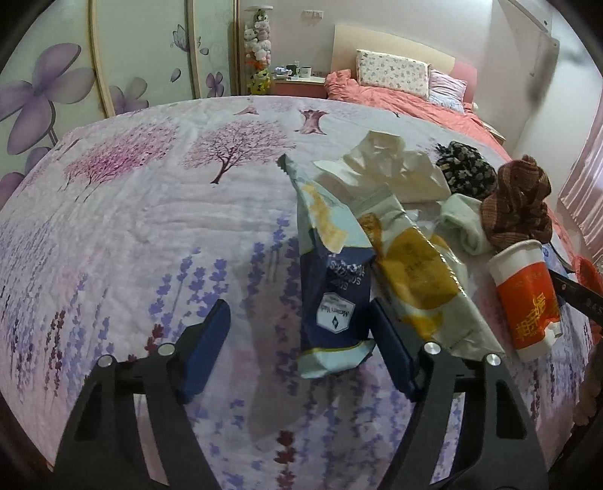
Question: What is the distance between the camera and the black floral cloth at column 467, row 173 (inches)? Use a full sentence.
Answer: The z-distance from the camera to the black floral cloth at column 467, row 173 is 7.3 in.

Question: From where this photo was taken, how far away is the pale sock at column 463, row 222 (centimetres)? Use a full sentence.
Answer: The estimated depth of the pale sock at column 463, row 222 from the camera is 14.6 cm.

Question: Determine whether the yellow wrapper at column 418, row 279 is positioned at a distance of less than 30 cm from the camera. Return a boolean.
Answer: True

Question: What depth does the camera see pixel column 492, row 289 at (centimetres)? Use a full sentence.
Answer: Pixel column 492, row 289 has a depth from the camera of 14.0 cm.

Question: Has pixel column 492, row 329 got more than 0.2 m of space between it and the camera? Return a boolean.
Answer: False

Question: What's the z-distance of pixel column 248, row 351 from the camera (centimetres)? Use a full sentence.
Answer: Measured from the camera, pixel column 248, row 351 is 11.1 cm away.

